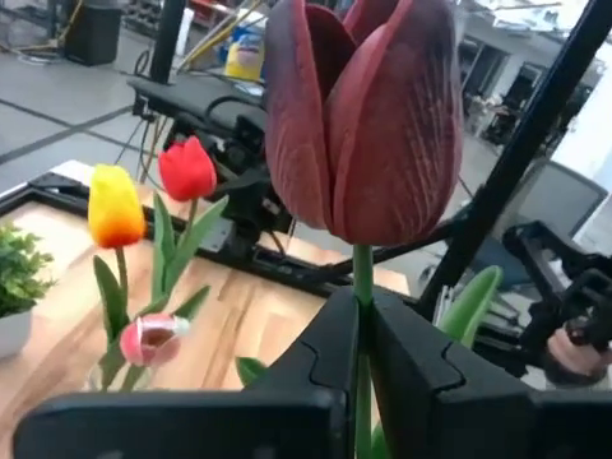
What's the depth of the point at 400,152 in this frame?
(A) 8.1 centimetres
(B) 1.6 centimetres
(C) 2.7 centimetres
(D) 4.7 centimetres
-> (A)
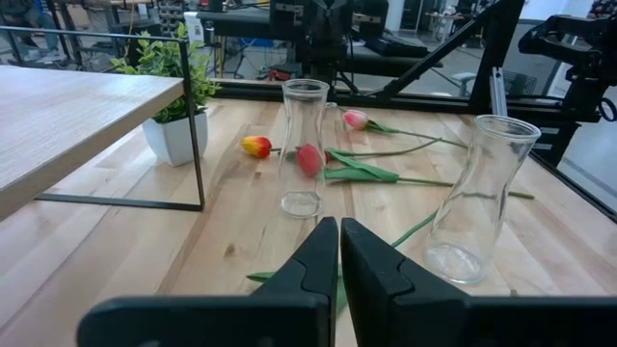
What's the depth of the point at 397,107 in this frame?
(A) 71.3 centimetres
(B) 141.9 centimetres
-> (A)
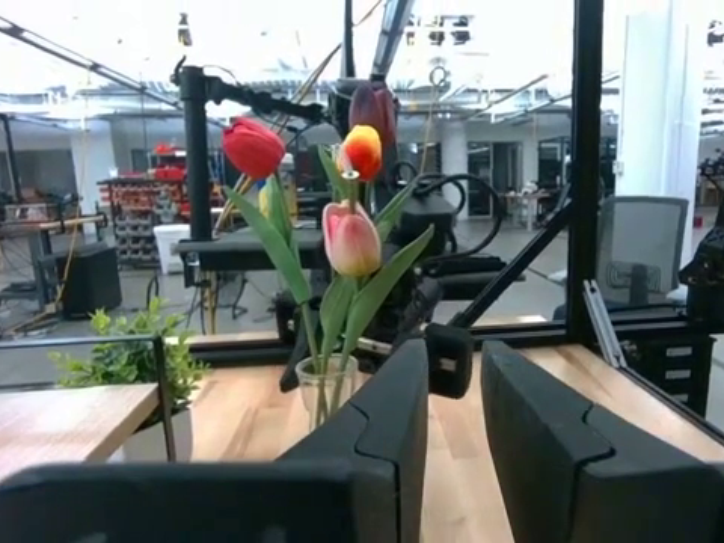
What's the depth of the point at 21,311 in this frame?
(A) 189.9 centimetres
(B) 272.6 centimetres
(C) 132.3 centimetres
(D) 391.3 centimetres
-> (D)
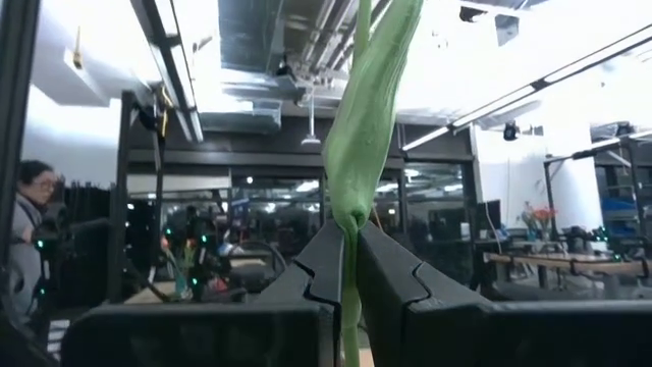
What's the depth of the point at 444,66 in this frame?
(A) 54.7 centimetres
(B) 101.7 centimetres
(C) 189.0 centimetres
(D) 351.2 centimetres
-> (D)
